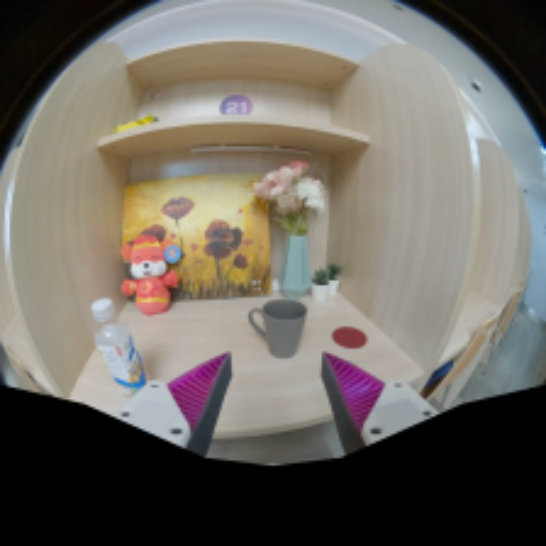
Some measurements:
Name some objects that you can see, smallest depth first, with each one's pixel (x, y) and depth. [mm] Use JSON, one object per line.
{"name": "plastic bottle", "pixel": [113, 340], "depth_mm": 228}
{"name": "gray mug", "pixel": [286, 318], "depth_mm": 453}
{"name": "red round coaster", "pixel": [349, 337], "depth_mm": 478}
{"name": "red plush toy", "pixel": [152, 281], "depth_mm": 528}
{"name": "pink and white flower", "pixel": [274, 184], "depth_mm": 538}
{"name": "poppy flower painting", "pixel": [220, 230], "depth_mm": 638}
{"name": "teal flower vase", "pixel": [296, 281], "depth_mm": 643}
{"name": "small potted plant", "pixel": [320, 279], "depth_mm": 670}
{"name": "small potted plant", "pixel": [332, 269], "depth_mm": 693}

